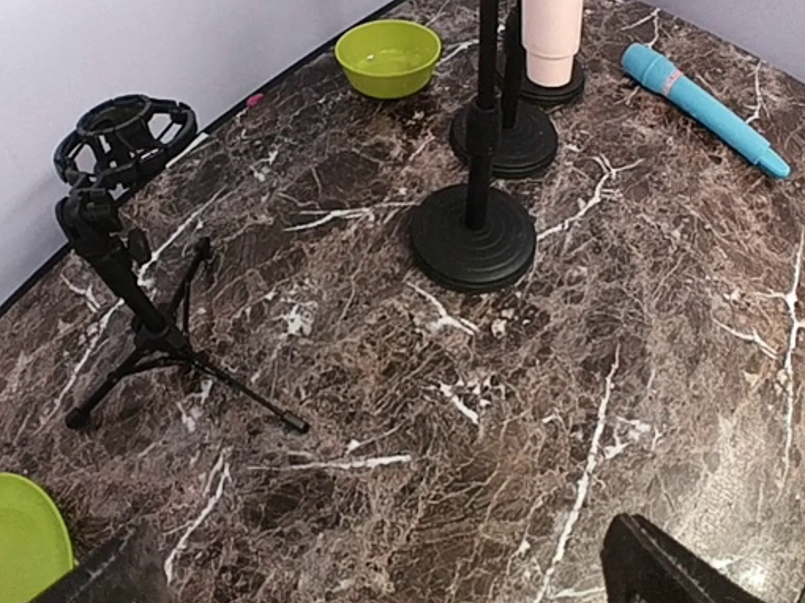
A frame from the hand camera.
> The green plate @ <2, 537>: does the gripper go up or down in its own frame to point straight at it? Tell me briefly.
Move the gripper down.
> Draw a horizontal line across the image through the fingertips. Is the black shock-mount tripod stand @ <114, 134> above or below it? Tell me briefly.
In the image, the black shock-mount tripod stand @ <114, 134> is above the fingertips.
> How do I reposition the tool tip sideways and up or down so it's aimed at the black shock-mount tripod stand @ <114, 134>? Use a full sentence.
To line the gripper up with the black shock-mount tripod stand @ <114, 134>, it should move 16cm left and 4cm up.
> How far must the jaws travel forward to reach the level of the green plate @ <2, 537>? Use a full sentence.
Ignoring sideways offset, the green plate @ <2, 537> is ahead of the fingertips along the gripper's pointing direction by 15cm.
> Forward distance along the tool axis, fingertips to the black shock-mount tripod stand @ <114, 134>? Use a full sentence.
Counting only the direction the gripper points, the black shock-mount tripod stand @ <114, 134> is ahead of the jaw tips by 24cm.
